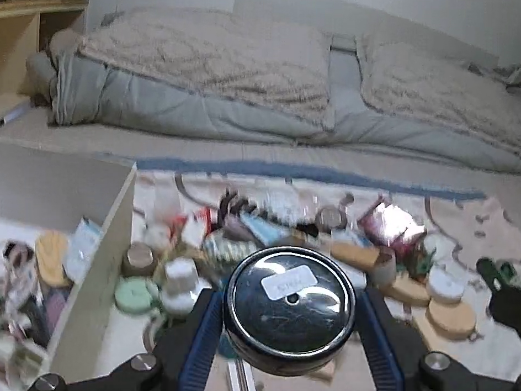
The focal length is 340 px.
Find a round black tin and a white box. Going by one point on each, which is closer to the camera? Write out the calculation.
Round black tin: pixel (290, 308), depth ≈ 11.2 cm
White box: pixel (97, 275), depth ≈ 23.7 cm
Comparison: 11.2 < 23.7
Answer: round black tin
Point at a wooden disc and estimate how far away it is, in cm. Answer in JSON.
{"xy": [51, 258], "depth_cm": 30.6}
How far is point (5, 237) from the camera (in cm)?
32.7
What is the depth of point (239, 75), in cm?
80.2
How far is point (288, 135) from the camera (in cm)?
82.4
